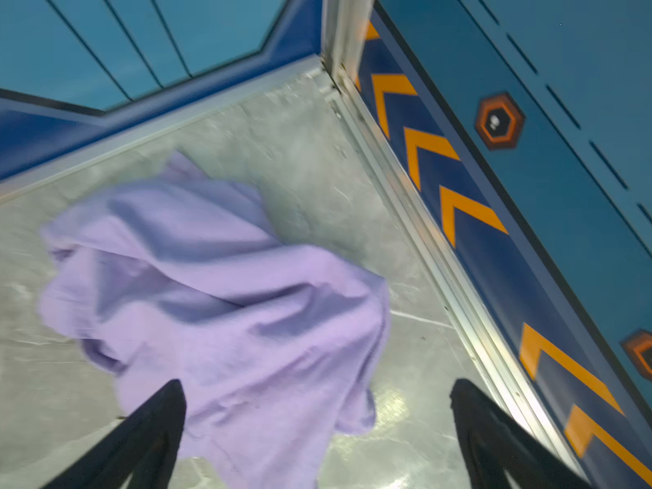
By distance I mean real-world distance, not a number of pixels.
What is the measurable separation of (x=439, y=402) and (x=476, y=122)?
25.1cm

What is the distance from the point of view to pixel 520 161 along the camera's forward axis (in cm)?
22.8

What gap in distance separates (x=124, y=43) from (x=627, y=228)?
43.6cm

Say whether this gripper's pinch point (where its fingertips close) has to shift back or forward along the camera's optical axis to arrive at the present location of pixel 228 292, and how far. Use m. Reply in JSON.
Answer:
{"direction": "forward", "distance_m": 0.125}

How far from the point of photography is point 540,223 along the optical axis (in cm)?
23.6

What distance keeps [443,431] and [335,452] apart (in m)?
0.106

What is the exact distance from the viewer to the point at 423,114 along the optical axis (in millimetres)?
306

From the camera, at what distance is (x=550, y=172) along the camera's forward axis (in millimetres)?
210

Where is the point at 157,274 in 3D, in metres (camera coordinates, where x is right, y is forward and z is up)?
(-0.140, 0.224, -0.023)

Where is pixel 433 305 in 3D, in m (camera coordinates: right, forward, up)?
(0.114, 0.297, -0.060)

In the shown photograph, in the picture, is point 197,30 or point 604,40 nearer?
point 604,40

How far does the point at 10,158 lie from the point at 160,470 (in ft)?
1.331

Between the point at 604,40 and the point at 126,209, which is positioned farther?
the point at 126,209

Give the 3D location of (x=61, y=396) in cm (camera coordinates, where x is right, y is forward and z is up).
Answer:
(-24.9, 25.4, -13.4)

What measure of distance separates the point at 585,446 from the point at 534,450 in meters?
0.357

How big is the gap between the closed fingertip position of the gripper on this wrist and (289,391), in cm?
15.0

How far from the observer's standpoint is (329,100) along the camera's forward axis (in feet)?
1.144

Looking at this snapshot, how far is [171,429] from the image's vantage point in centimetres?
8.6

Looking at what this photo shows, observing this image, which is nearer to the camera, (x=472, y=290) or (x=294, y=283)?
(x=294, y=283)

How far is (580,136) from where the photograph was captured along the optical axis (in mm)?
183

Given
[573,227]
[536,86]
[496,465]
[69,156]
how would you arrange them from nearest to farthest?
1. [496,465]
2. [536,86]
3. [573,227]
4. [69,156]

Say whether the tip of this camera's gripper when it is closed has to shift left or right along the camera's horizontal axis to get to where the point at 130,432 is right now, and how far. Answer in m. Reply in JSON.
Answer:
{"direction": "left", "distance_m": 0.046}

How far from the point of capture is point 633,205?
175mm

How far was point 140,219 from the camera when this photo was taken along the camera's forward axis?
0.222m

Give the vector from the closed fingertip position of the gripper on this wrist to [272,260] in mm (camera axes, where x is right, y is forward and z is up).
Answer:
(-42, 134, 35)

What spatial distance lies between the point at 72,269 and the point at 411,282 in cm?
32.0

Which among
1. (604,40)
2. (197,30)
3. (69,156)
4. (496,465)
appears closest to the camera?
(496,465)
